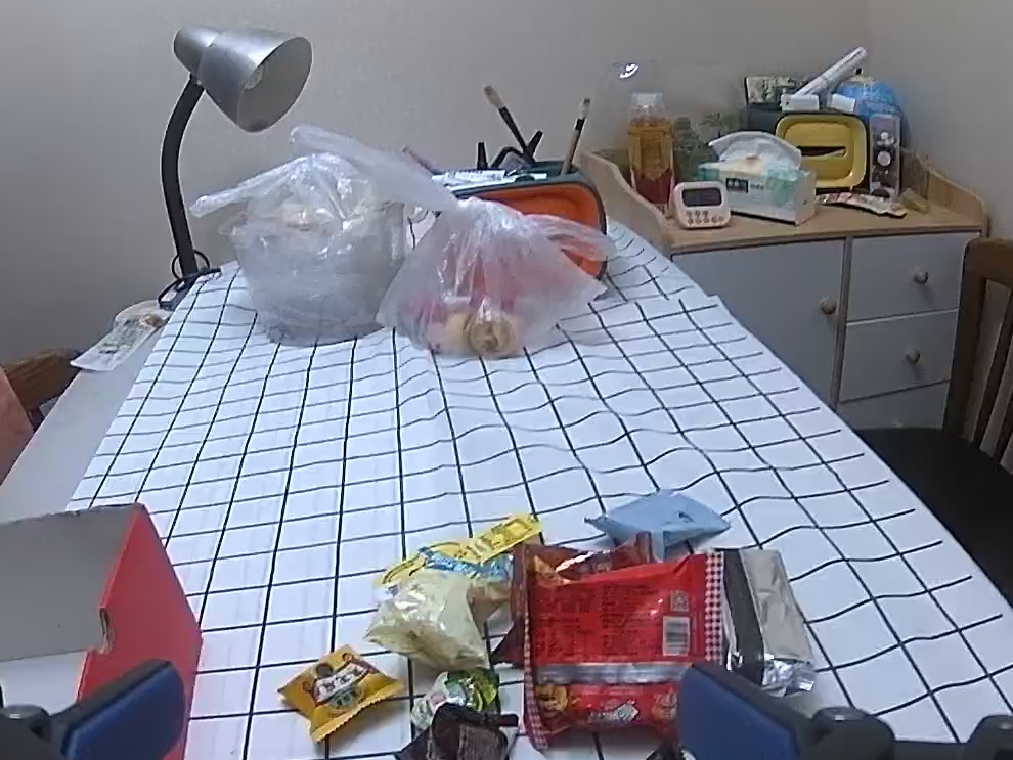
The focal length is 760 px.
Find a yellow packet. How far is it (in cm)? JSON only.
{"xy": [339, 689], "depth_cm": 40.0}
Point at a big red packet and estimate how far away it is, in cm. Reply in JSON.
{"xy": [610, 643], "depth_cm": 36.6}
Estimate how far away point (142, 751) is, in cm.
11.0
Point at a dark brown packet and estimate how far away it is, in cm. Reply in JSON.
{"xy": [461, 756], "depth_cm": 34.1}
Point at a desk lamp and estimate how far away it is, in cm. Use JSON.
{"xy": [241, 76], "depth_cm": 78.7}
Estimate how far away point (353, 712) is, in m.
0.393
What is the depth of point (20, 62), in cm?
95.5
